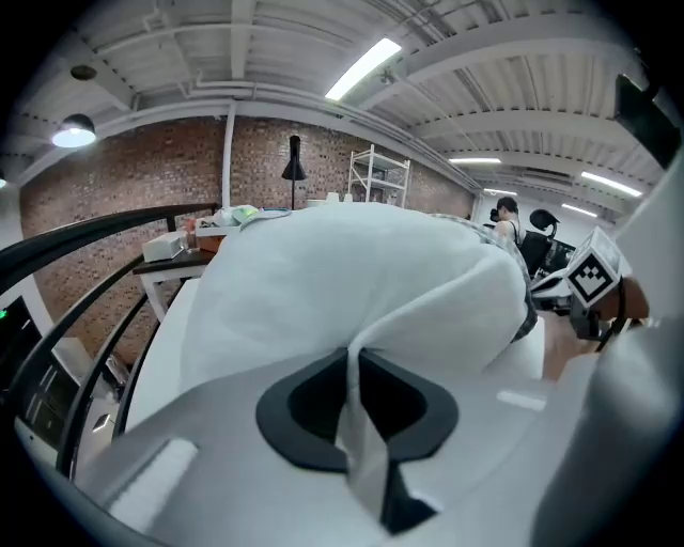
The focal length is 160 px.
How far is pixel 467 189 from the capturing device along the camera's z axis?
4.971 m

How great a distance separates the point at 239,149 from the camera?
1.862 metres

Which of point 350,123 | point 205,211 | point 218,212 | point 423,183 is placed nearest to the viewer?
point 218,212

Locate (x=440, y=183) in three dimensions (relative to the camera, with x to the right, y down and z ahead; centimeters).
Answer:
(289.9, -268.7, 422.2)

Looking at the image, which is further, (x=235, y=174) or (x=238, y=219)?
(x=235, y=174)

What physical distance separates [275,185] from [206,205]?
1146 mm

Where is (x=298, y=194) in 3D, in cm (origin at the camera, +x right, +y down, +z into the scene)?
(-82.8, -130.5, 259.0)

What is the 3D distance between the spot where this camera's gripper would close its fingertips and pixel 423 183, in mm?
4954

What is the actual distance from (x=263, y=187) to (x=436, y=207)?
4727 mm

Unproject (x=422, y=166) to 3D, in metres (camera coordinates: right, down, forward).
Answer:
(2.027, -2.785, 3.649)

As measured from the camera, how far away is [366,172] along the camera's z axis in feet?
9.815

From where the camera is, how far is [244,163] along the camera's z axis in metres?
1.987

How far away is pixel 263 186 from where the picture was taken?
7.427 feet

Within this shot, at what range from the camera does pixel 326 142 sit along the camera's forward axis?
2443 mm

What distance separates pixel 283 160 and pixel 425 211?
3.909 m

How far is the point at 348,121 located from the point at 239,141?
1.969 metres

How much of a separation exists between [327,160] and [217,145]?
1842mm

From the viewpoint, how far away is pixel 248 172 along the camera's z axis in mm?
2069

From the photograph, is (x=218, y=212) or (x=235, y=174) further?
(x=235, y=174)

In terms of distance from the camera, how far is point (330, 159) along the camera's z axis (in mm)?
2607

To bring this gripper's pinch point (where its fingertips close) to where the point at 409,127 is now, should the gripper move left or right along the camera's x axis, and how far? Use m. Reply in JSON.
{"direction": "right", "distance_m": 1.406}

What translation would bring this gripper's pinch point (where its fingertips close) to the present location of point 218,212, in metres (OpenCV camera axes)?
(-0.582, -0.315, 0.481)

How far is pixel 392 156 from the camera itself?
316.2cm

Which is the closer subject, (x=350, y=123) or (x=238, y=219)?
(x=238, y=219)

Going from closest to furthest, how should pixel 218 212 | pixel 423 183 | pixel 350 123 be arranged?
1. pixel 218 212
2. pixel 350 123
3. pixel 423 183

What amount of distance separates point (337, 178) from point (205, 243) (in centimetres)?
277.8
